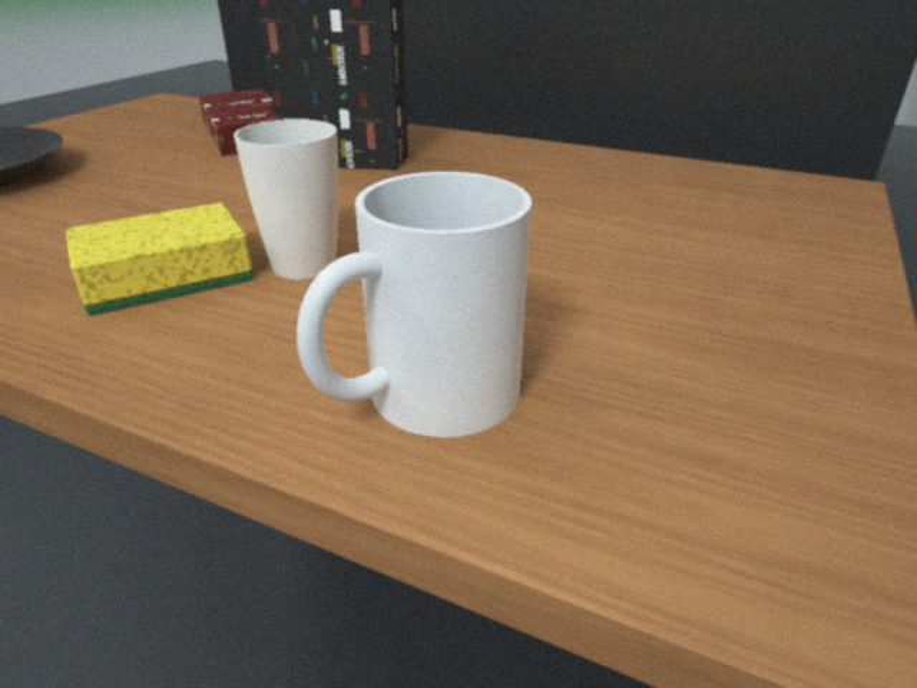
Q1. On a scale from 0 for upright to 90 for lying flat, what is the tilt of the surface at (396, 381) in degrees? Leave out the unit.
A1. 0

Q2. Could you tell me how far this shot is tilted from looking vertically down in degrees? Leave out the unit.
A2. 58

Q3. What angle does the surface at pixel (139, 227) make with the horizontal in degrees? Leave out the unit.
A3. 0

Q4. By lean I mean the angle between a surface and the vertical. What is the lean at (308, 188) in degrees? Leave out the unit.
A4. 5

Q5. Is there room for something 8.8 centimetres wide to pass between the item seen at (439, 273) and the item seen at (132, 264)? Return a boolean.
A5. True

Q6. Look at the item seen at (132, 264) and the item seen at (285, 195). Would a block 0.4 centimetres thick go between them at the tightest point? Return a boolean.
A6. True

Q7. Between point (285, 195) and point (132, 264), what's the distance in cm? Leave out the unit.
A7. 9.6

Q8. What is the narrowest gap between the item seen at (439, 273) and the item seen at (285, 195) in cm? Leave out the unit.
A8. 10.4

